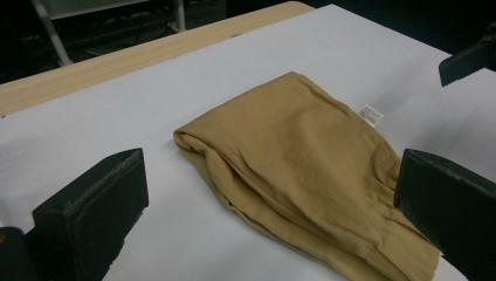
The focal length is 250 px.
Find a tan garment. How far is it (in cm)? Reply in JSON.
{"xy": [296, 164], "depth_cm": 22.3}
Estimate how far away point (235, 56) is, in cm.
37.8
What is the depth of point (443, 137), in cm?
30.1
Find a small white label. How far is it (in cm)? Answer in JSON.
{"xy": [372, 116], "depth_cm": 27.0}
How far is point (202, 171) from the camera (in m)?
0.230
